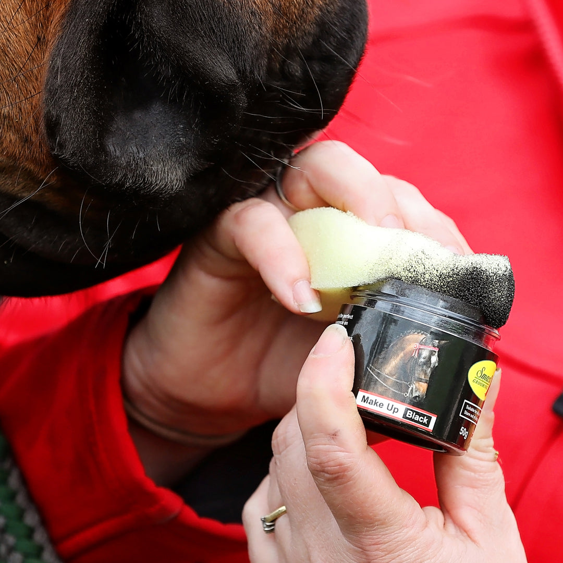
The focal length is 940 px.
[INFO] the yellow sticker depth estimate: 33.9 cm
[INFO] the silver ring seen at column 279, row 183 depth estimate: 43.8 cm
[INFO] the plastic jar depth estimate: 32.9 cm
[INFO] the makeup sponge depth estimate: 35.0 cm
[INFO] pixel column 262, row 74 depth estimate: 34.3 cm
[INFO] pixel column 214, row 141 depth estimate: 34.3 cm
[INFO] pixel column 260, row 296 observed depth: 48.7 cm
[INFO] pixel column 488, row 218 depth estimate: 54.4 cm
